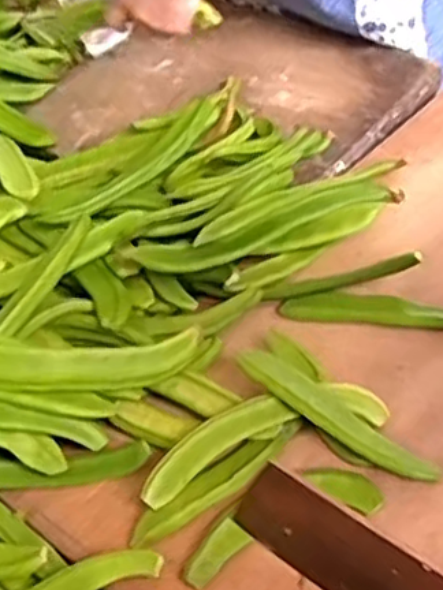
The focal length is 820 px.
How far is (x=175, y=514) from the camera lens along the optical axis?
604 millimetres

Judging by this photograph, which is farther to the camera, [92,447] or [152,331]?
[152,331]

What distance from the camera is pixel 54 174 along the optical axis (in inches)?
36.83

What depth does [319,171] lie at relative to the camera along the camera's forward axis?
88.0 centimetres

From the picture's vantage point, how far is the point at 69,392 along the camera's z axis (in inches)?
25.82

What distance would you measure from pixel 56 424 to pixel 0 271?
0.184m

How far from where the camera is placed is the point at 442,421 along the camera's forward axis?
625 millimetres

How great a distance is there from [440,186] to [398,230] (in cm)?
8.2

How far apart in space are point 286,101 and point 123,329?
15.74 inches

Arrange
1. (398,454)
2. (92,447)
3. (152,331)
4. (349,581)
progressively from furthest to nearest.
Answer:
(152,331), (92,447), (398,454), (349,581)

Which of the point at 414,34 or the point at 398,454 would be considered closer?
the point at 398,454

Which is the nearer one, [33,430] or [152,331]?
[33,430]

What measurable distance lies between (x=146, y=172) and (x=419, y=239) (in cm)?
26.7

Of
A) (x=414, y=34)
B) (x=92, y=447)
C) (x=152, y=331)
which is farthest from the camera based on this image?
(x=414, y=34)

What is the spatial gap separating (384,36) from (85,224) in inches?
18.31

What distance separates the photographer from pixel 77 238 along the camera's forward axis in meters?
0.739

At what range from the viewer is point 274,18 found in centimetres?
111.1

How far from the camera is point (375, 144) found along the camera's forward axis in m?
0.912

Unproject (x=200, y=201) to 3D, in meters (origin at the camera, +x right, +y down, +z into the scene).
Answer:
(-0.016, -0.082, 0.778)

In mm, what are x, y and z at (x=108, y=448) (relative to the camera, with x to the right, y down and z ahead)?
(-90, 126, 674)

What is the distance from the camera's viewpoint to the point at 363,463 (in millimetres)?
602

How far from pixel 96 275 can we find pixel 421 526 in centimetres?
35.9

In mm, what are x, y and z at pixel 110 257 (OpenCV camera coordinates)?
(-96, -30, 763)
